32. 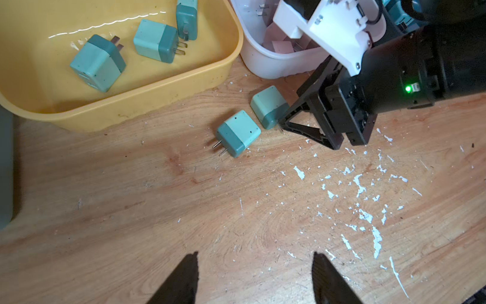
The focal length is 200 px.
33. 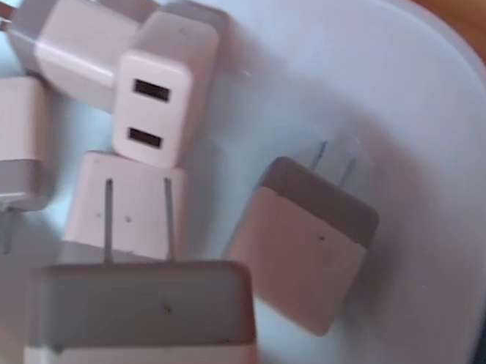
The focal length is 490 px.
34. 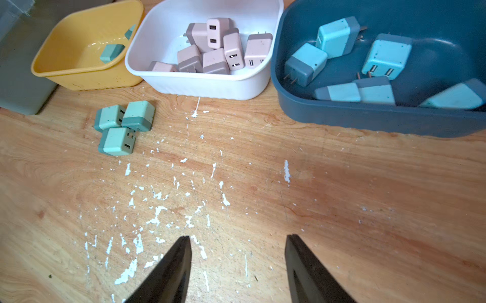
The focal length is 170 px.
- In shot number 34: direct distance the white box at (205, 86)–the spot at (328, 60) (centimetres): 19.2
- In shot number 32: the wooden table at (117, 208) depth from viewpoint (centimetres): 23.2
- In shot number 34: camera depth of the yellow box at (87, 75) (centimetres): 31.9
